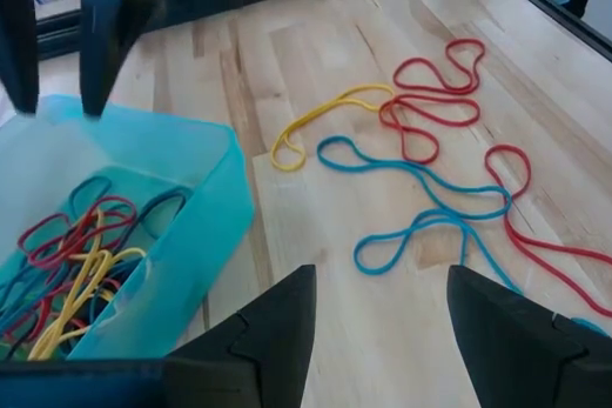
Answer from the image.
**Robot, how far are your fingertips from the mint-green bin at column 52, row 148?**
314 millimetres

